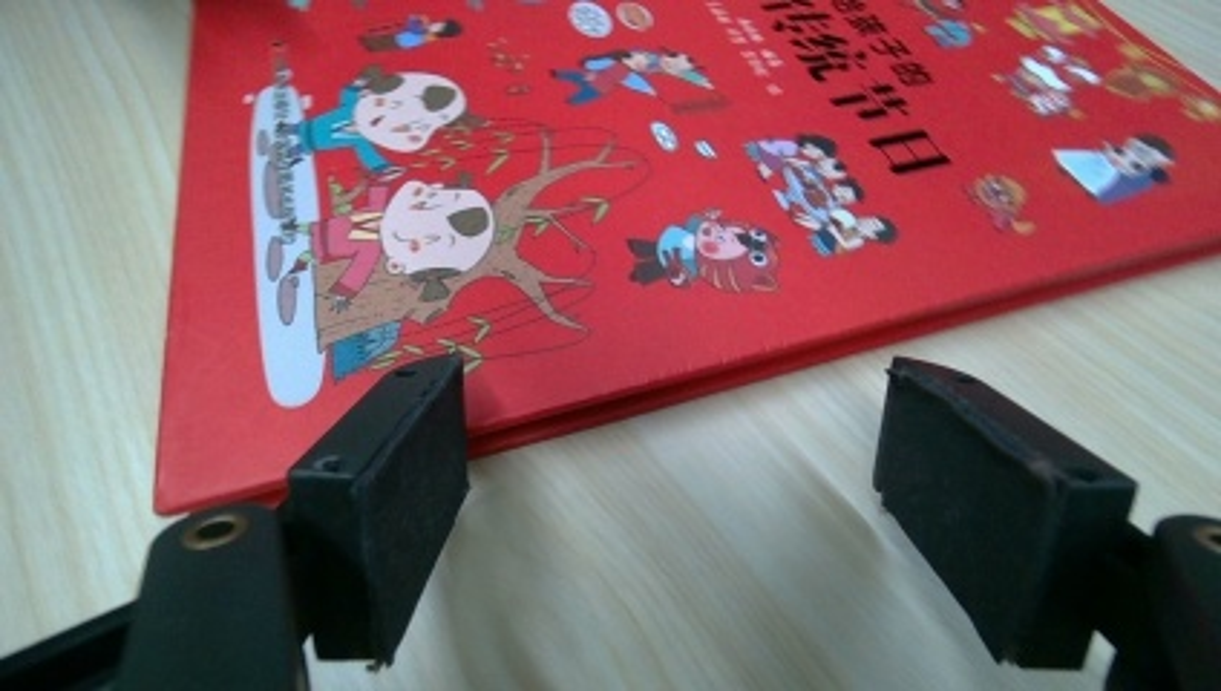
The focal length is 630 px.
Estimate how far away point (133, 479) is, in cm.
10.5
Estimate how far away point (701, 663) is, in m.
0.09
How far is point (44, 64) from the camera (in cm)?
16.5
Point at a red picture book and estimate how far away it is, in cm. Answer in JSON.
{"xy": [649, 200], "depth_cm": 12.1}
